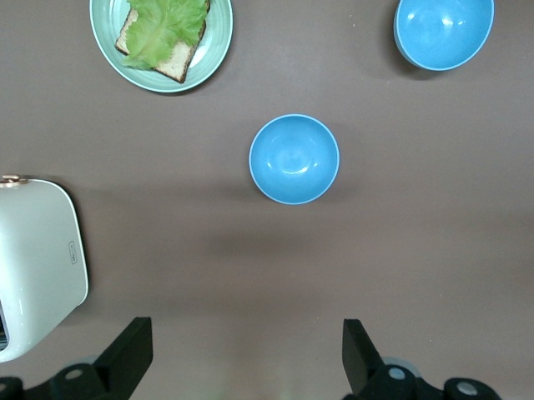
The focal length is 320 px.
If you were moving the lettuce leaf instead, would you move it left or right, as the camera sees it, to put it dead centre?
right
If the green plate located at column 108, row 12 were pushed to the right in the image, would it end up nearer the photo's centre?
yes
